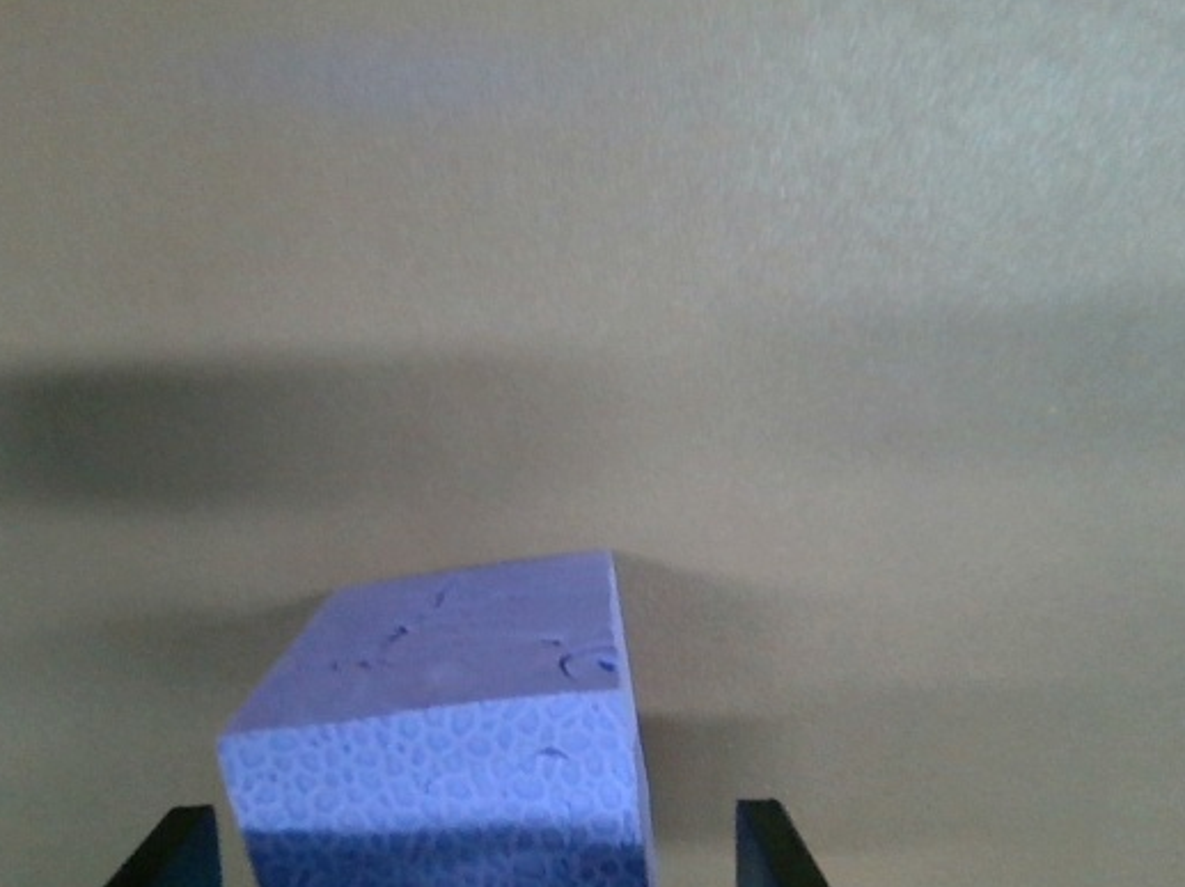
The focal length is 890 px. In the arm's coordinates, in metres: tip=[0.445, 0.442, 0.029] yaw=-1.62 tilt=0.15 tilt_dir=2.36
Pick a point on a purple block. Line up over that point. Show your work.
Purple block: at (454, 856)
Where the gripper would land: (481, 814)
Gap right in the picture ≈ 0.001 m
Gap up in the picture ≈ 0.014 m (as if seen from straight overhead; perspective puts the point's pixel below the landing spot)
Picture right, in the arm's axes = (cos(yaw), sin(yaw)) = (cos(-1.62), sin(-1.62)) = (-0.049, -0.999)
Picture up, in the arm's axes = (-sin(yaw), cos(yaw)) = (0.999, -0.049)
Move = gap right * picture right + gap up * picture up = 0.001 * (-0.049, -0.999) + 0.014 * (0.999, -0.049) = (0.014, -0.002) m
Goal = tip + move = (0.445, 0.442) + (0.014, -0.002) = (0.459, 0.440) m
Length of the move = sqrt(0.014^2 + (-0.002)^2) = 0.014 m
Already lined up (within 0.02 m)? 0.014 < 0.02, so yes
